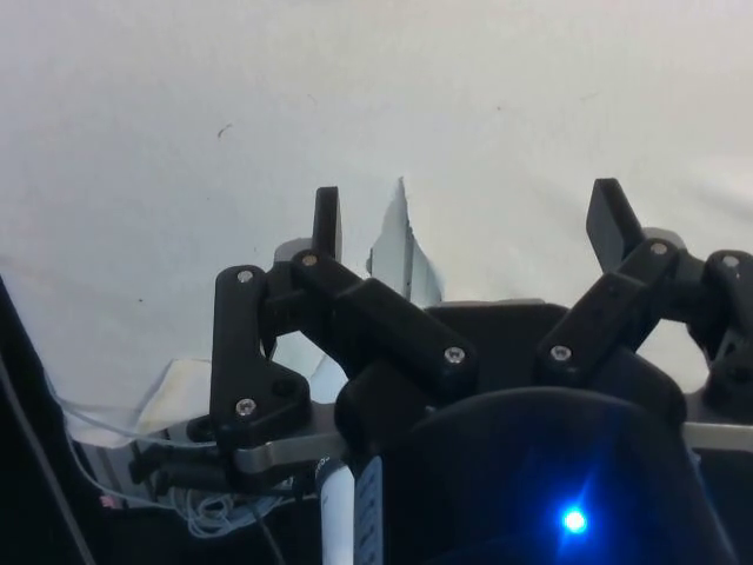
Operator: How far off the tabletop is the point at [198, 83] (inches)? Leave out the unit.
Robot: 0.0
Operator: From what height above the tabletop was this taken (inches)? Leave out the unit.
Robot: 20.7
